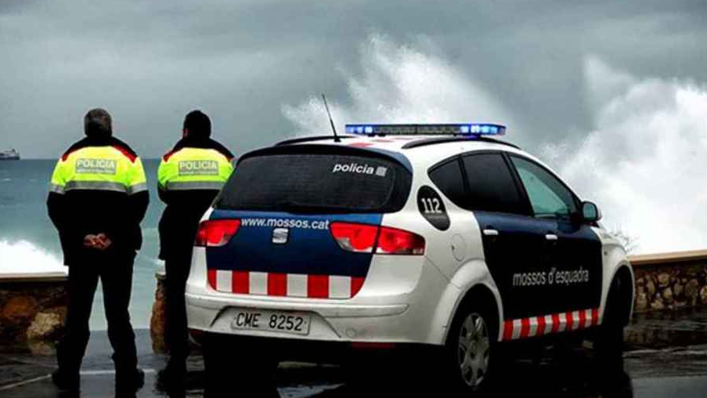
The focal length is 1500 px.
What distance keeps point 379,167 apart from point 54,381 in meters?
2.79

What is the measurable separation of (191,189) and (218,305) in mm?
1983

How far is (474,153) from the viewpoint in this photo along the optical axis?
9791mm

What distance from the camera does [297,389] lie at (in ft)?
32.1

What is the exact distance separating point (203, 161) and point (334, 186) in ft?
7.02

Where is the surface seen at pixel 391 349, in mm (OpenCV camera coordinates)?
(217, 850, 8505)

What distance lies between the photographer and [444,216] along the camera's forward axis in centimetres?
898

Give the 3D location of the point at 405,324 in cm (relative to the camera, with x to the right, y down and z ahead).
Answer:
(29, 71, 850)

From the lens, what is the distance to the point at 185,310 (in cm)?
1101

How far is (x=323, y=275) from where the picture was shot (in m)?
8.56

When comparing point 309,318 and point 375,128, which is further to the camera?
point 375,128

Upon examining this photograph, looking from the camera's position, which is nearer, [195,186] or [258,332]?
[258,332]

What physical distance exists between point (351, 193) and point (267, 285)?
0.72m

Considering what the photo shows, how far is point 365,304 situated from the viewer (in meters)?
8.47

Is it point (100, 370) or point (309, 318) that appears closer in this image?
point (309, 318)

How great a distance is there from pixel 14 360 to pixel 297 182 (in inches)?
144

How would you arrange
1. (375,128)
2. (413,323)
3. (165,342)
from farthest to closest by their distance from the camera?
(165,342)
(375,128)
(413,323)

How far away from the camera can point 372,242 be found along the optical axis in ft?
27.9

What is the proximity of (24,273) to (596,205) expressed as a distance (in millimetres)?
5047

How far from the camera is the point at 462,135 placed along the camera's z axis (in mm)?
10135

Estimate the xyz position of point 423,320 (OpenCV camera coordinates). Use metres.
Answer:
(0.40, 0.69, 8.58)

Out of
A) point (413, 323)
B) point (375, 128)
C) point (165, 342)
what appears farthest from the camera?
point (165, 342)

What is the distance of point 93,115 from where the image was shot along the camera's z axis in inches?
389
